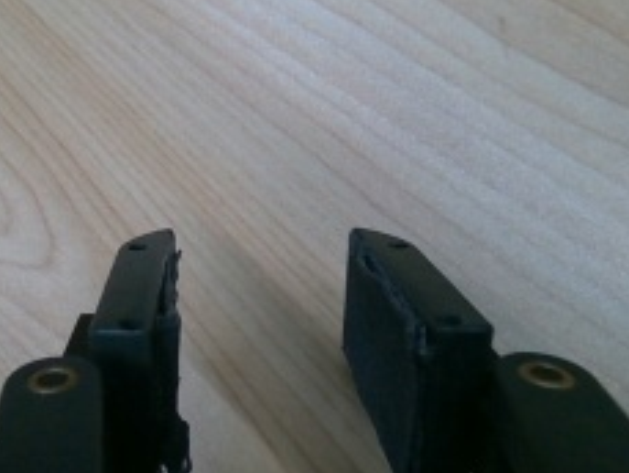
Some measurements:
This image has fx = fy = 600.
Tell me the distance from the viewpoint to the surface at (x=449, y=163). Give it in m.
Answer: ~0.128 metres
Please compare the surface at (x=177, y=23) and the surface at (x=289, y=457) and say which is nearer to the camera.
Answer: The surface at (x=289, y=457)
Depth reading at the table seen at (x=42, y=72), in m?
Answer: ~0.134 metres
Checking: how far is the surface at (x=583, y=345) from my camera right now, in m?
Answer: ~0.120 metres
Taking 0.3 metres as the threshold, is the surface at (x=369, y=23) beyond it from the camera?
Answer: No
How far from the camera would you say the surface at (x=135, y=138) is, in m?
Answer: ~0.130 metres
